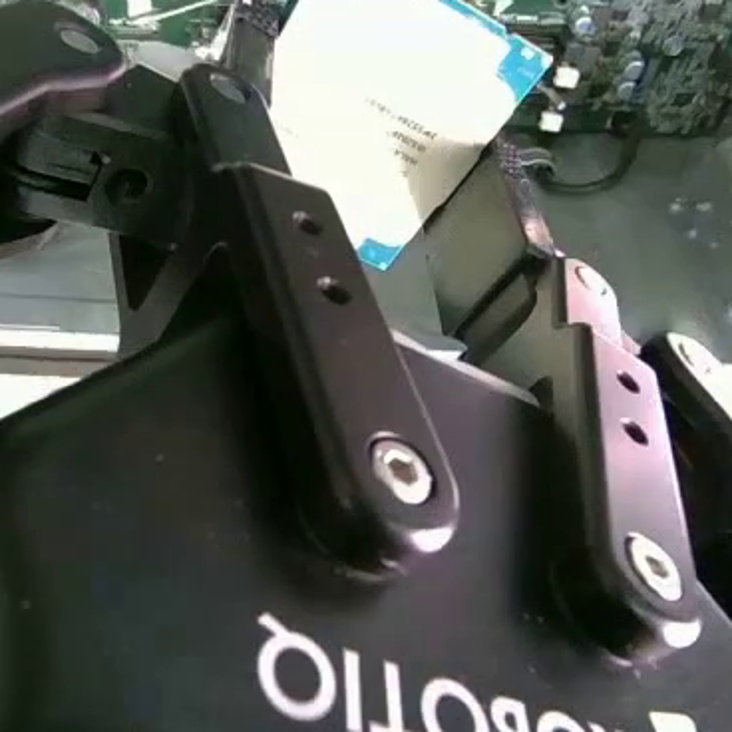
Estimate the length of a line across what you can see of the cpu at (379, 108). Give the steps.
True size ≈ 4.0 cm
Edges: (277, 44), (470, 166)
Size in the image = √((470 − 277)² + (166 − 44)²) = 228 px
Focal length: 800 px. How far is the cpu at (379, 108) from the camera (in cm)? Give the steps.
Depth = focal length × true size / size in the image = 800 × 4.0 / 228 = 14.0 cm
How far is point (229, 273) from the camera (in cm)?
8.2
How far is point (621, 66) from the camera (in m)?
0.327
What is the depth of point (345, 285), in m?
0.077
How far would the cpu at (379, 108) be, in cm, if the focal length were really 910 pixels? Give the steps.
Depth = focal length × true size / size in the image = 910 × 4.0 / 228 = 16.0 cm
